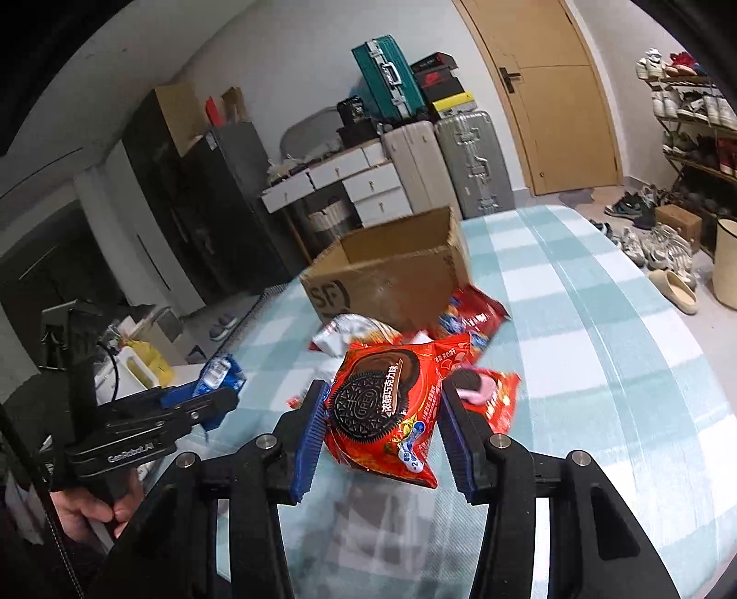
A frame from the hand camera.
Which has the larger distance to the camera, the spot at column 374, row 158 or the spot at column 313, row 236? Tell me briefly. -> Farther: the spot at column 313, row 236
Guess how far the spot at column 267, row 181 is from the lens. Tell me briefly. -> I'd estimate 2.11 m.
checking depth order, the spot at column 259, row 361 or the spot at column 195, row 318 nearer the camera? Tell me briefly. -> That's the spot at column 259, row 361.
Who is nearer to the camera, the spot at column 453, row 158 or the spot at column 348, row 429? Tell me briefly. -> The spot at column 348, row 429.
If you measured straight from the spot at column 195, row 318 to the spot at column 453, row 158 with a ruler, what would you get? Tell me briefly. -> ~3.24 m
